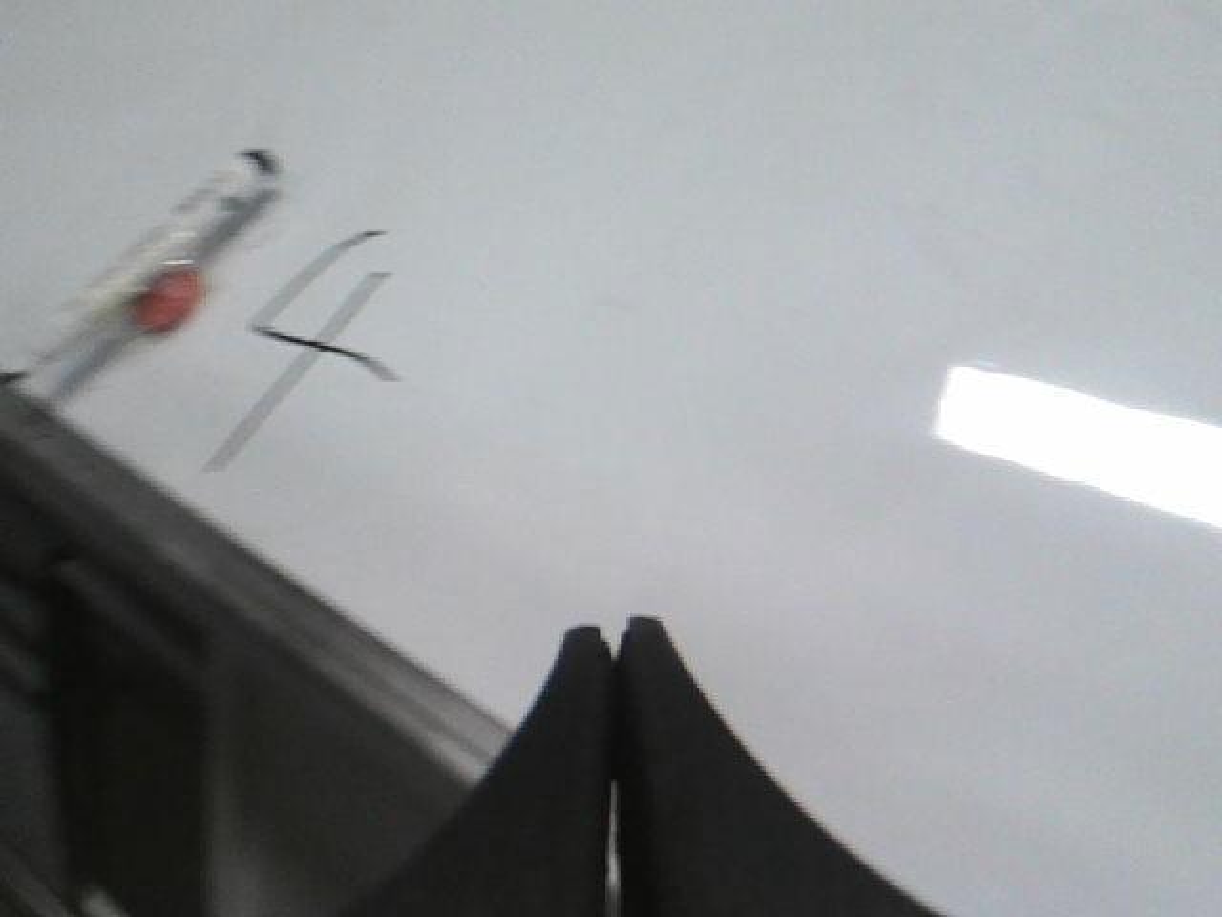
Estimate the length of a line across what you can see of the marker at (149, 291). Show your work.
Physical size ≈ 13.4 cm
Opposite edges: (39, 392), (278, 173)
Apparent size = √((278 − 39)² + (392 − 173)²) = 324 px
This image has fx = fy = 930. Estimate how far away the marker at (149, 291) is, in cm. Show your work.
Distance from the camera = focal length × physical size / apparent size = 930 × 13.4 / 324 = 38.5 cm
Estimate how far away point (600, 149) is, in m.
0.35
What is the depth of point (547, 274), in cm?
33.4
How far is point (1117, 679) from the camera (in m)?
0.23
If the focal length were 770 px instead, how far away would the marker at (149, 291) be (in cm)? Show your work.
Distance from the camera = focal length × physical size / apparent size = 770 × 13.4 / 324 = 31.8 cm
